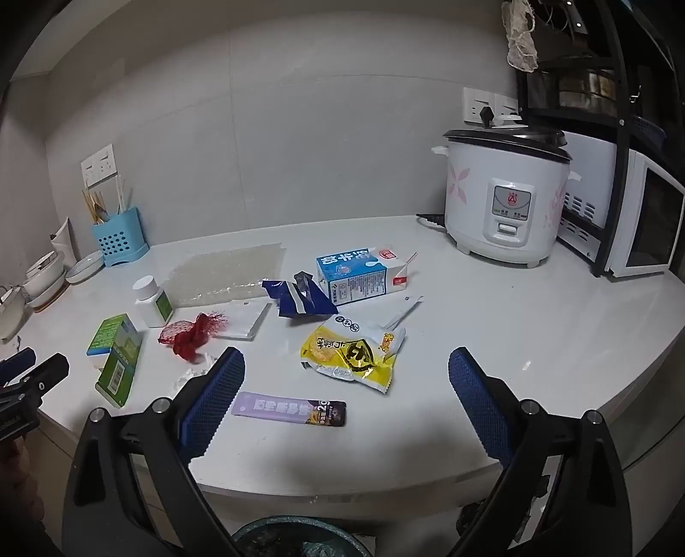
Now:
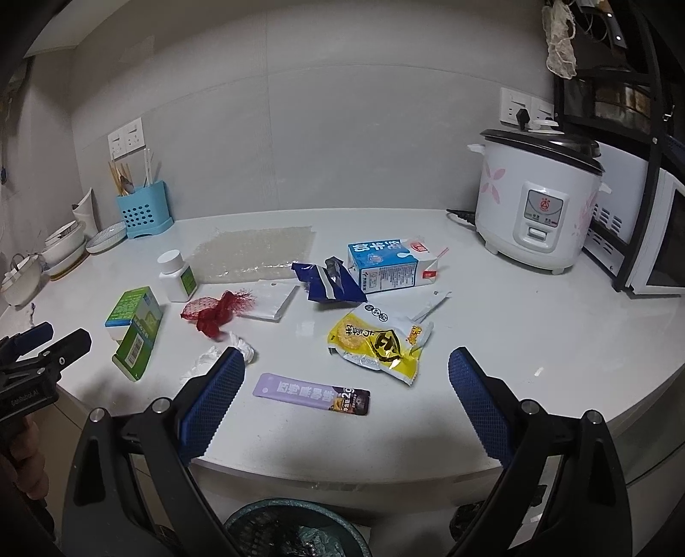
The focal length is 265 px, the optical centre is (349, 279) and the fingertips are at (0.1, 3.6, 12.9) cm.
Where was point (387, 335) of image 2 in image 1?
[358, 345]
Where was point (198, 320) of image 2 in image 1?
[175, 344]
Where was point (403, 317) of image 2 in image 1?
[374, 325]
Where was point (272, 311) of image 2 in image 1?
[245, 330]
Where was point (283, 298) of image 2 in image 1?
[255, 316]
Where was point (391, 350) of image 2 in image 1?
[362, 359]
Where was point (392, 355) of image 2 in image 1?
[364, 365]
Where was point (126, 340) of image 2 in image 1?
[108, 368]
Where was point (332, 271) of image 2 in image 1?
[302, 286]
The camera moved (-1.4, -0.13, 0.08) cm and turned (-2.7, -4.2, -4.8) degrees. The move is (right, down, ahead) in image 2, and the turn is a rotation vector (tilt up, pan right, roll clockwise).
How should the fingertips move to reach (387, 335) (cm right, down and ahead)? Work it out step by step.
Same point in image 1: (358, 345)
Lens distortion: too large to triangulate
Depth: about 24.2 cm
Right of the camera: about 3.6 cm
Down from the camera: about 5.2 cm
From the fingertips = (right, down, depth) - fingertips = (3.6, 5.2, 24.2) - (0.1, 3.6, 12.9) = (3.5, 1.6, 11.3) cm
Would closing now pinch that exact spot? no
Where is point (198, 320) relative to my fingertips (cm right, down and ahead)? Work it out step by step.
Same point in image 1: (175, 344)
Lens distortion: too large to triangulate
Depth: about 26.3 cm
Right of the camera: about -17.2 cm
Down from the camera: about 4.7 cm
From the fingertips = (right, down, depth) - fingertips = (-17.2, 4.7, 26.3) - (0.1, 3.6, 12.9) = (-17.3, 1.1, 13.4) cm
Would closing now pinch that exact spot? no
